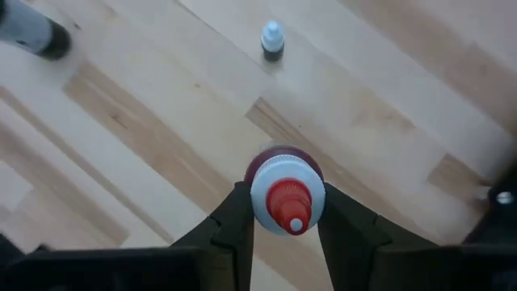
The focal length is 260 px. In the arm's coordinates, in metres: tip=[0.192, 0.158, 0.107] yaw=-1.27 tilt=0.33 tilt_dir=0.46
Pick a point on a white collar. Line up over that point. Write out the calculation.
White collar: at (259, 198)
Going straight down, the gripper lands at: (284, 191)
Error right in the image ≈ -0.009 m
Error up in the image ≈ 0.001 m
Image right, in the arm's axes = (cos(yaw), sin(yaw)) = (cos(-1.27), sin(-1.27)) = (0.296, -0.955)
Image up, in the arm's axes = (-sin(yaw), cos(yaw)) = (0.955, 0.296)
Move = error right × image right + error up × image up = -0.009 × (0.296, -0.955) + 0.001 × (0.955, 0.296) = (-0.002, 0.009) m
Goal = tip + move = (0.192, 0.158) + (-0.002, 0.009) = (0.190, 0.167) m
Length of the move = √((-0.002)² + 0.009²) = 0.009 m
Already lined up (within 0.02 m)? 0.009 < 0.02, so yes
